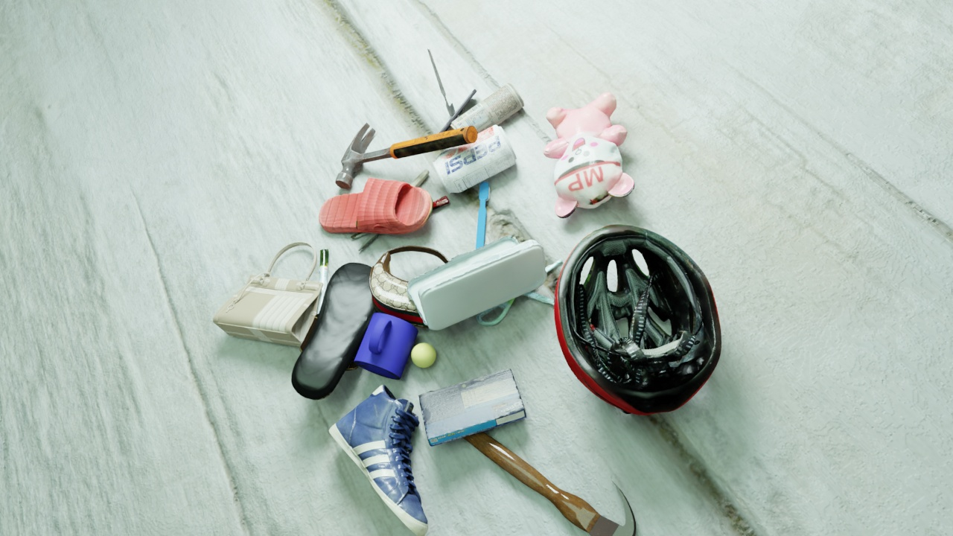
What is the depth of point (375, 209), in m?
1.212
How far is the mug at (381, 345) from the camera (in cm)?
109.0
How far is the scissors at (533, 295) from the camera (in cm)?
111.8
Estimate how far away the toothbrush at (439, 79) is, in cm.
125.2
